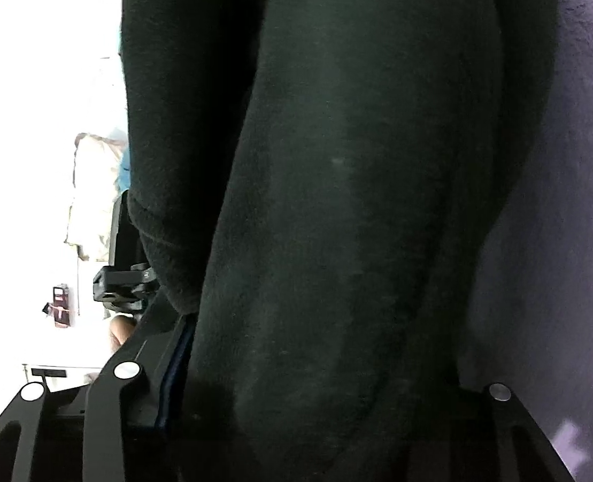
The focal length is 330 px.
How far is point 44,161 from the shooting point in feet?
4.581

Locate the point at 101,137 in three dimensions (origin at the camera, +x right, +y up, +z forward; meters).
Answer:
(-1.021, 0.552, 1.477)

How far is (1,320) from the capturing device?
1.297m

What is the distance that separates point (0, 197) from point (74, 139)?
554 mm

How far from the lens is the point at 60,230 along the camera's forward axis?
1460mm

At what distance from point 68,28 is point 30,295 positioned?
4.764 ft

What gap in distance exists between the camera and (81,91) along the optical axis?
146.6 cm

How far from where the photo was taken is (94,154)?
1.367 m

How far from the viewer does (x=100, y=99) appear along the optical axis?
57.67 inches

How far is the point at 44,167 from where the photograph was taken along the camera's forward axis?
139.7 cm

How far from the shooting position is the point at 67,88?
4.672 feet

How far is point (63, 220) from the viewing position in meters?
1.466

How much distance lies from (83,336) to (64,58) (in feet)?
5.334

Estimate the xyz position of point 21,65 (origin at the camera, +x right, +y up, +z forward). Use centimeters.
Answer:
(-160.1, 105.2, 124.6)

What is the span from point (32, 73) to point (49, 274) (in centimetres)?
120.2

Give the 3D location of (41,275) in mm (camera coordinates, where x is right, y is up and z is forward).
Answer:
(-1374, -195, 1415)

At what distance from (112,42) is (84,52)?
22.5 centimetres

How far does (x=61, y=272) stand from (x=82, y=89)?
1056 mm
